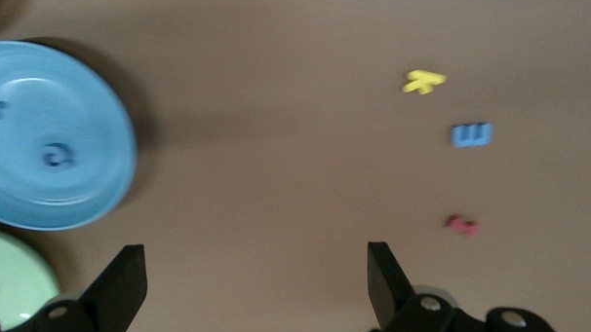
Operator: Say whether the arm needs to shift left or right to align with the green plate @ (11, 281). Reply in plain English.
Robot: The lateral correction needed for the green plate @ (11, 281) is to the left.
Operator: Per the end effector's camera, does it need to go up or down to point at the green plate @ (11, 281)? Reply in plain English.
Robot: In image space, the end effector points at the green plate @ (11, 281) after moving down.
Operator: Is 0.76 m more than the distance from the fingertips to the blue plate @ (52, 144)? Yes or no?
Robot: Yes
